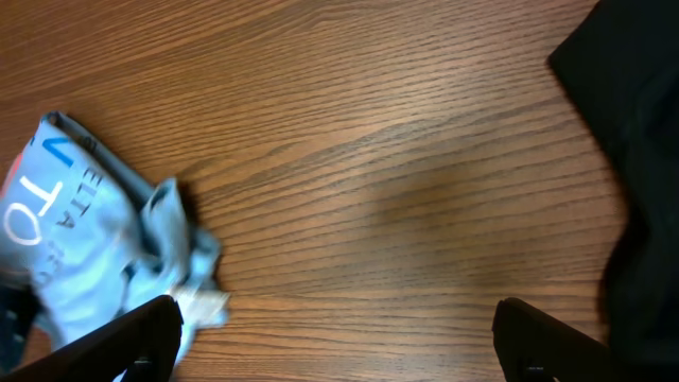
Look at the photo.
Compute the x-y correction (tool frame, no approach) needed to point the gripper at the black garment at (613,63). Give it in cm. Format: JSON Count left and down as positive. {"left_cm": -16.1, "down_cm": -5.6}
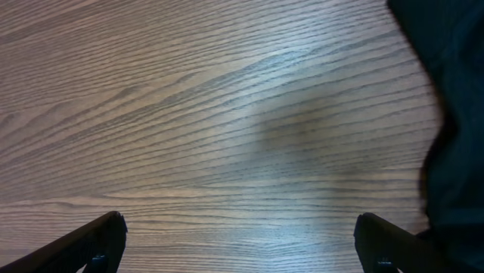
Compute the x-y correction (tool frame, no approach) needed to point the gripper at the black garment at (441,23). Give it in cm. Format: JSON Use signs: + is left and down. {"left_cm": -15.3, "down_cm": -7.2}
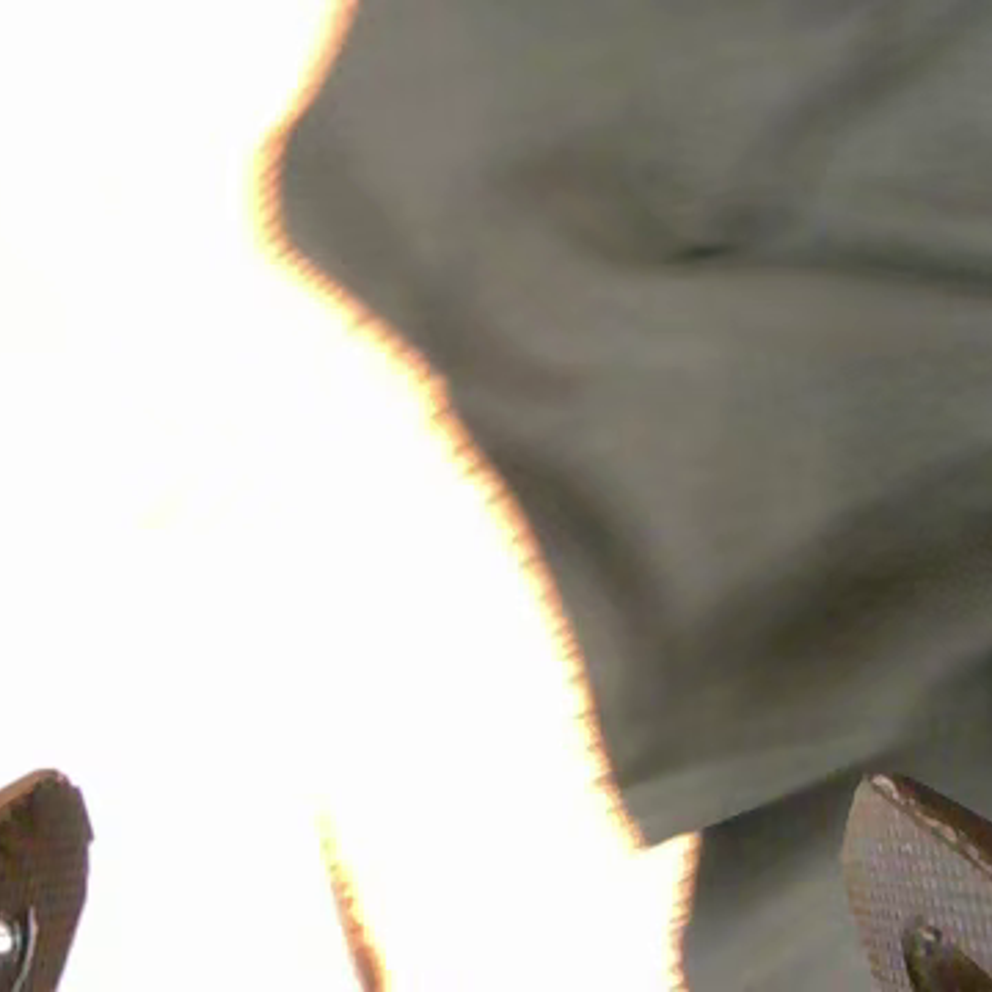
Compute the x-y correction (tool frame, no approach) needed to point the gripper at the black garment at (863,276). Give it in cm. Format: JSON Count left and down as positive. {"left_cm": -8.1, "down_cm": -3.6}
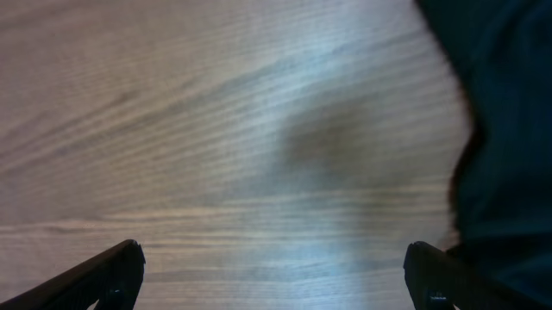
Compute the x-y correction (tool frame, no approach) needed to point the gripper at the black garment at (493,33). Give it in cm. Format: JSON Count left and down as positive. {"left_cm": -15.5, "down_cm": -6.7}
